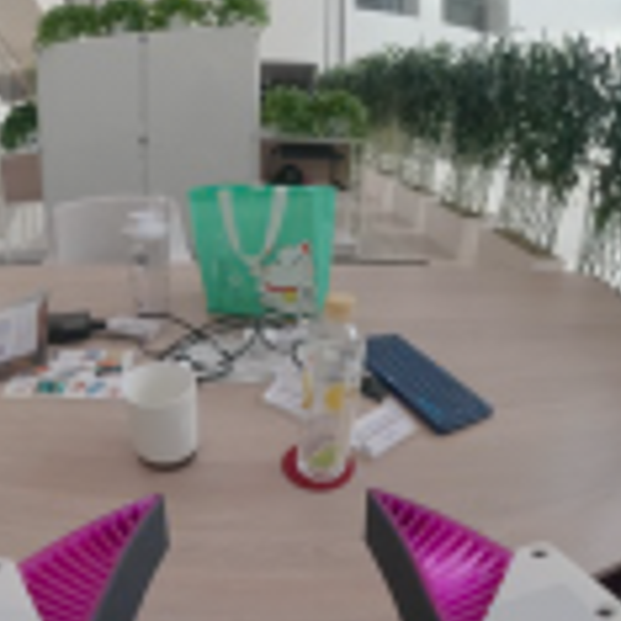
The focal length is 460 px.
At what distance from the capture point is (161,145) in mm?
2870

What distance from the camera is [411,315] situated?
981mm

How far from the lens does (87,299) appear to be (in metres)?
0.94

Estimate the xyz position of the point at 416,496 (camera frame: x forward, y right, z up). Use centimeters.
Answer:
(50.7, 12.8, -21.6)

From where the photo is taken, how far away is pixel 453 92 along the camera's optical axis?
3.56 metres

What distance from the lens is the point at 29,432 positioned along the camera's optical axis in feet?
1.77

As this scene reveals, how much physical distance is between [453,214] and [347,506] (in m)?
3.55

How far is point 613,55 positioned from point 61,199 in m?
3.75

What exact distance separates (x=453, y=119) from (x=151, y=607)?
408.1cm

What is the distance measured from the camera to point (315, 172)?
336.4 cm

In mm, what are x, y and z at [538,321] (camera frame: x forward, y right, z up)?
(997, 537, -22)

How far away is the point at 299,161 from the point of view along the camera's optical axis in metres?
3.34

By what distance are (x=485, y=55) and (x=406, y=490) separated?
144.47 inches

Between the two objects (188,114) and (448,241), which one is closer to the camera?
(188,114)

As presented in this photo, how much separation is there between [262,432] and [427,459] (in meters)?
0.22

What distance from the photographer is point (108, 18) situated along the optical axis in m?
2.53

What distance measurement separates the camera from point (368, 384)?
71.9 cm

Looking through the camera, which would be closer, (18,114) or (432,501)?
(432,501)

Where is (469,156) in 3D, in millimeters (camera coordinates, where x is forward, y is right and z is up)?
(3603, 1357, 1288)

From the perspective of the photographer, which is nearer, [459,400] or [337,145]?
[459,400]

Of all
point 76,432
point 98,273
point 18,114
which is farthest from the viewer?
point 18,114

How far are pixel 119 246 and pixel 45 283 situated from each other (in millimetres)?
275

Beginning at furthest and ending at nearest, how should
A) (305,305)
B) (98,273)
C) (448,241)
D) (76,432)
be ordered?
(448,241) > (98,273) > (305,305) > (76,432)
